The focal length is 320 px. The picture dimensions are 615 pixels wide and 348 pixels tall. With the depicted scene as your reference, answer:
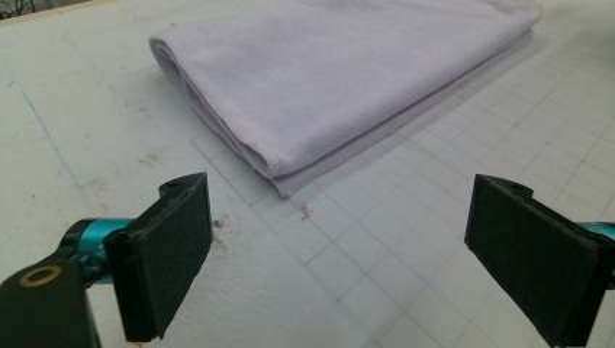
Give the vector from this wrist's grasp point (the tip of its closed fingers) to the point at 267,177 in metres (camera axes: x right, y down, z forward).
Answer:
(-0.033, -0.005, 0.068)

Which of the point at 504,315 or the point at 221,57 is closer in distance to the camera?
the point at 504,315

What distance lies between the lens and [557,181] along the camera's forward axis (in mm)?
207

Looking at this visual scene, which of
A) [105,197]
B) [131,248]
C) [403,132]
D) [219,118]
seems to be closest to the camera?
[131,248]

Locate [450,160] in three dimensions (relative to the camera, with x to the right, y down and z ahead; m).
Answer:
(0.098, -0.010, 0.215)

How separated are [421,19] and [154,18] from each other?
0.942ft

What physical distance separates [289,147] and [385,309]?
4.06 inches

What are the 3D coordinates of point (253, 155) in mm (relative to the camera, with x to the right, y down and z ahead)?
(-33, -11, 190)

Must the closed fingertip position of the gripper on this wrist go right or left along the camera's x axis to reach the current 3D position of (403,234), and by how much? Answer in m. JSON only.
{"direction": "right", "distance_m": 0.044}

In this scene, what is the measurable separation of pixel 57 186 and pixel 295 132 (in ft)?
0.48

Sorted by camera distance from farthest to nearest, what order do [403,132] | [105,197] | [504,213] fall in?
[403,132]
[105,197]
[504,213]

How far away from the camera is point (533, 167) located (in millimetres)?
215

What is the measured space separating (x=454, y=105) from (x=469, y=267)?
0.14 metres

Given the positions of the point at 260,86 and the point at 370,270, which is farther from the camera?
the point at 260,86

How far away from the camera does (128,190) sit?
186 millimetres

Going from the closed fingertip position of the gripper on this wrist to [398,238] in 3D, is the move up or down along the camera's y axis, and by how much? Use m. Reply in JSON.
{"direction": "down", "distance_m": 0.028}

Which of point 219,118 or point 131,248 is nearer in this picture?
point 131,248

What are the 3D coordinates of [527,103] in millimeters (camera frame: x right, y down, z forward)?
(185, -60, 264)

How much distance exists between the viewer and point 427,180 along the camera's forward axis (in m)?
0.20

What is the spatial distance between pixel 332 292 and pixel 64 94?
25.2 cm

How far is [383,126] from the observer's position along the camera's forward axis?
9.23 inches

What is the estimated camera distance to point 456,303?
0.498 ft

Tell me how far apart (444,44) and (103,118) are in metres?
0.30

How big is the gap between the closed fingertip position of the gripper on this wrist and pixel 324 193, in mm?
78

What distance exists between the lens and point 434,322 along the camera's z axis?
0.15 metres

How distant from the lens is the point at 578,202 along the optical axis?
0.646 ft

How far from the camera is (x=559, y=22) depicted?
0.38m
